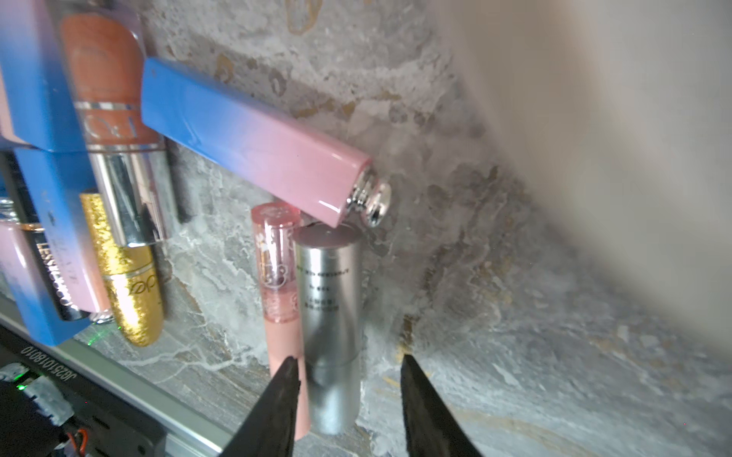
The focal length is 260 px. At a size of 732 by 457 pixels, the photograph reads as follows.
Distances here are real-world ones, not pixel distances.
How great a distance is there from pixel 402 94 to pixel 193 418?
8.14 inches

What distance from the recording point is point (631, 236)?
0.072 m

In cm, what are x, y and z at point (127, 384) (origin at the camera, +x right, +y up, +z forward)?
(-14.6, -9.6, 16.6)

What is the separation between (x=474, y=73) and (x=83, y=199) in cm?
14.5

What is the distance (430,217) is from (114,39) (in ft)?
0.361

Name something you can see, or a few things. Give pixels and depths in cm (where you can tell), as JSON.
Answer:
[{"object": "lipstick", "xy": [330, 316]}, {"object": "pink gloss tube", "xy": [283, 316]}, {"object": "blue-and-pink tube", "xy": [246, 138], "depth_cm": 7.3}]

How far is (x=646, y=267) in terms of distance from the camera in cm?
7.3

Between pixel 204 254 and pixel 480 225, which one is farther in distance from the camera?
pixel 204 254

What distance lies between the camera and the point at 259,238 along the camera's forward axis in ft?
0.272

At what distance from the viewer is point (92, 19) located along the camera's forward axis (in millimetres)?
76

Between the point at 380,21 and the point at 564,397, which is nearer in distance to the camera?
the point at 380,21

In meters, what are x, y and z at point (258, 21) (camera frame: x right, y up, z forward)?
(-0.029, 0.059, 0.080)

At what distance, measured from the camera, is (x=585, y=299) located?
3.16 inches

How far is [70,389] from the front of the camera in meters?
0.169

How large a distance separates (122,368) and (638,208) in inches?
10.42

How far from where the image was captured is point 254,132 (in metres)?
0.072

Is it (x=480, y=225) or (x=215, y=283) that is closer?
(x=480, y=225)

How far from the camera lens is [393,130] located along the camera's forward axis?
7.9 centimetres
